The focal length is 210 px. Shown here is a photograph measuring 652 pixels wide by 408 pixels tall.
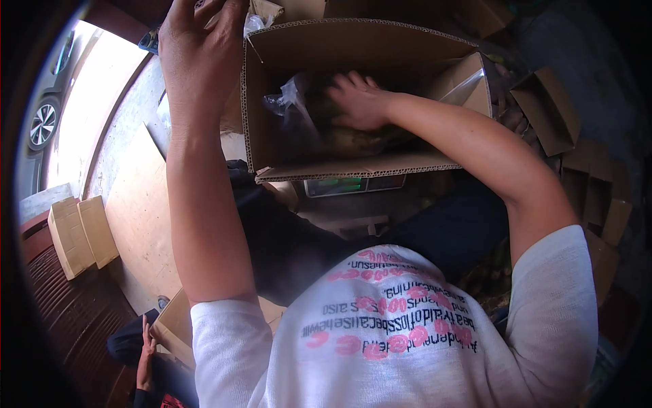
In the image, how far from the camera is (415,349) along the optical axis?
15.9cm

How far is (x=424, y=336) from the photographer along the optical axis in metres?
0.16

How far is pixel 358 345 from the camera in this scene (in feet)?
0.56

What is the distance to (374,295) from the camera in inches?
9.07

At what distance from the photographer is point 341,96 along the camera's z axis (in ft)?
1.01

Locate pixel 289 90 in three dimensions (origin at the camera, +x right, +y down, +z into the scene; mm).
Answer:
(-54, -117, 192)

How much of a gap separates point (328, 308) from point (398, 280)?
0.304ft

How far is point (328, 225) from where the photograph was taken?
0.67 m

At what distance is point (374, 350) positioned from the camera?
17.2 cm

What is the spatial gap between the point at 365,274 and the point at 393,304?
0.215 feet

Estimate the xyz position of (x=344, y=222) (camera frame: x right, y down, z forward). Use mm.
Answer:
(11, 61, 670)

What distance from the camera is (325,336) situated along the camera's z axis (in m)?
0.18

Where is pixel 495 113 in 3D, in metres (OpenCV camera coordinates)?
(0.586, -0.339, 0.584)

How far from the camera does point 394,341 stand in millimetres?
179
